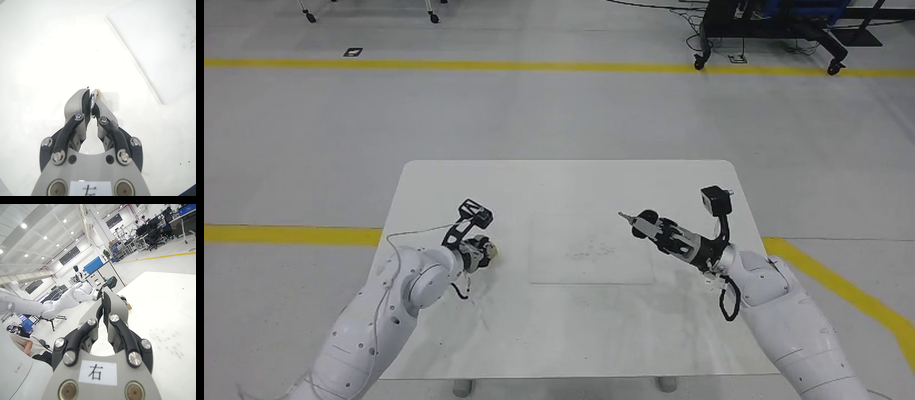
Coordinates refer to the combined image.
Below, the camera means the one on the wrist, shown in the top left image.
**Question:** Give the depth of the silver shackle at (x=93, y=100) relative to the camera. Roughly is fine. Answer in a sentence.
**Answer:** The silver shackle at (x=93, y=100) appears at a camera distance of 12 cm.

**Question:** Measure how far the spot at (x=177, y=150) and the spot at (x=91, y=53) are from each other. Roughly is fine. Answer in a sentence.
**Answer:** The distance of the spot at (x=177, y=150) from the spot at (x=91, y=53) is about 25 cm.

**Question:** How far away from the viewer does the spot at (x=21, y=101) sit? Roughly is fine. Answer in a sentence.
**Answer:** Judging by eye, the spot at (x=21, y=101) is 17 cm from the camera.

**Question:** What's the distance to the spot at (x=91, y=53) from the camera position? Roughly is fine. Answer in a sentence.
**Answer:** The camera's distance to the spot at (x=91, y=53) comes out to 16 cm.

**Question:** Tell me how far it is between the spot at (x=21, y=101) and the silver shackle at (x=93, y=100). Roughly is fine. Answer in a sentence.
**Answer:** The distance from the spot at (x=21, y=101) to the silver shackle at (x=93, y=100) is 16 cm.

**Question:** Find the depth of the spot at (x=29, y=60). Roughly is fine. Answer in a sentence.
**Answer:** From the viewpoint of this photo, the spot at (x=29, y=60) is 17 cm away.

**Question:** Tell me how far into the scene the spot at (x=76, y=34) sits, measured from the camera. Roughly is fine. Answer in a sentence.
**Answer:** From the viewpoint of this photo, the spot at (x=76, y=34) is 16 cm away.

